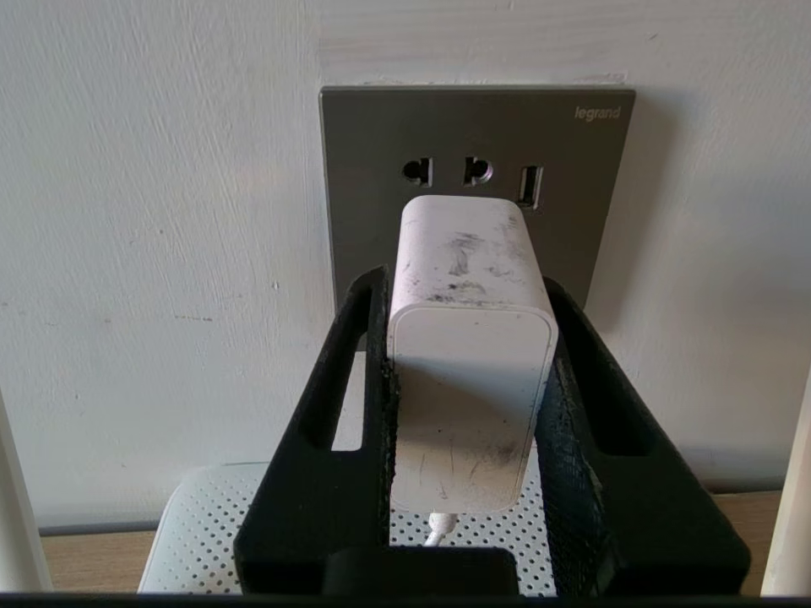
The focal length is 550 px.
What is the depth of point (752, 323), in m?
0.211
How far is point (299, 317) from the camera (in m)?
0.202
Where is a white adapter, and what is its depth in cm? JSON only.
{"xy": [470, 332], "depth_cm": 9.4}
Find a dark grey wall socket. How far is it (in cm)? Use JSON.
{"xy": [519, 144], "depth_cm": 15.8}
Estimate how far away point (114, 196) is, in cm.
17.5
